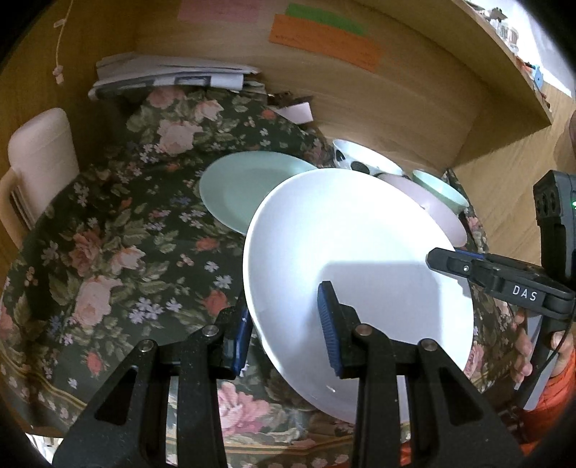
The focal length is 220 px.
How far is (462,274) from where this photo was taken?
0.132m

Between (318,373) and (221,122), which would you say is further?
(221,122)

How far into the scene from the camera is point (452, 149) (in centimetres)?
42.7

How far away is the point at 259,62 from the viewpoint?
305mm

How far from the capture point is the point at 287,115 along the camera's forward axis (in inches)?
12.49

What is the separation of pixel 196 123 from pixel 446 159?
1.904ft

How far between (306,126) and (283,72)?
4.77 inches

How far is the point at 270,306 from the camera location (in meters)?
0.104

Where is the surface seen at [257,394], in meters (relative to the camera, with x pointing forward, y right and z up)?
(0.121, -0.020, -0.112)

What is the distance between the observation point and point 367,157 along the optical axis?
0.422 m

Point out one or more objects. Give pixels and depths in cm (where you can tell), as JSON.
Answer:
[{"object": "large white plate", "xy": [360, 259], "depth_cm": 15.8}, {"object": "floral tablecloth", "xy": [108, 252], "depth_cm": 16.2}, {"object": "cream lidded jug", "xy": [40, 162]}, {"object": "mint plate", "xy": [241, 187], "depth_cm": 28.0}, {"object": "wooden back wall", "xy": [396, 101], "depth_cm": 35.8}]

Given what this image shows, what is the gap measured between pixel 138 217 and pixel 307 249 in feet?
0.629

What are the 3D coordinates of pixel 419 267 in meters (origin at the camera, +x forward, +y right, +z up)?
(0.168, 0.117, -0.031)

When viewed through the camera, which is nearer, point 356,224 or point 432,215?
point 356,224

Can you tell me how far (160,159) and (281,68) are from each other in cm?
26.1

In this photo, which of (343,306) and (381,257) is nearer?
(343,306)

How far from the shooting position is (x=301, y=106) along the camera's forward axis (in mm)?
313

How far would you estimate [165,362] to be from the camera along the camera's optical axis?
0.203ft
